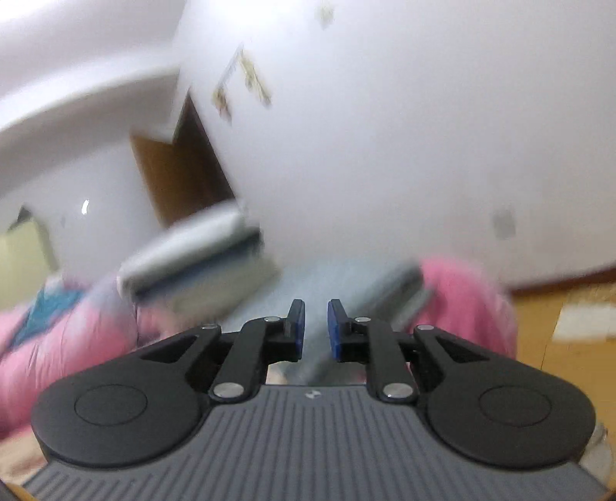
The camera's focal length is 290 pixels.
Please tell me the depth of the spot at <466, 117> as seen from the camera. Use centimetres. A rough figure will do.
72 centimeters.
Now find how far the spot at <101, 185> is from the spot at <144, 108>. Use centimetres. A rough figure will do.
95 centimeters.
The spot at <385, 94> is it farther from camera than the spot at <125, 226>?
No.
